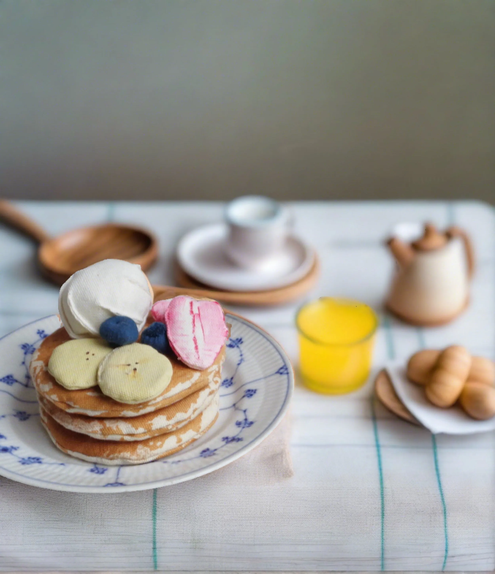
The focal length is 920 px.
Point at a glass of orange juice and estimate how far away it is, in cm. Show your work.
Pixel: (336, 344)
Opposite edges: (332, 393), (338, 299)
Apparent size = √((338 − 332)² + (393 − 299)²) = 94 px
Real size ≈ 6.9 cm
Distance from the camera = focal length × real size / apparent size = 920 × 6.9 / 94 = 67.5 cm
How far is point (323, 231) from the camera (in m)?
0.877
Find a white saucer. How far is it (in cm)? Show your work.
Pixel: (232, 276)
Opposite edges: (177, 254), (309, 270)
Apparent size = √((309 − 177)² + (270 − 254)²) = 133 px
Real size ≈ 11.8 cm
Distance from the camera = focal length × real size / apparent size = 920 × 11.8 / 133 = 81.6 cm
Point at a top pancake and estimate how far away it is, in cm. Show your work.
Pixel: (105, 403)
Opposite edges: (32, 380), (219, 375)
Apparent size = √((219 − 32)² + (380 − 375)²) = 187 px
Real size ≈ 11.3 cm
Distance from the camera = focal length × real size / apparent size = 920 × 11.3 / 187 = 55.6 cm
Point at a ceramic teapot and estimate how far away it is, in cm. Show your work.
Pixel: (430, 276)
Opposite edges: (412, 323), (451, 226)
Apparent size = √((451 − 412)² + (323 − 226)²) = 105 px
Real size ≈ 8.3 cm
Distance from the camera = focal length × real size / apparent size = 920 × 8.3 / 105 = 72.7 cm
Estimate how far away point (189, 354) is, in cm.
56.2
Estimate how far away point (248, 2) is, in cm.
94.5
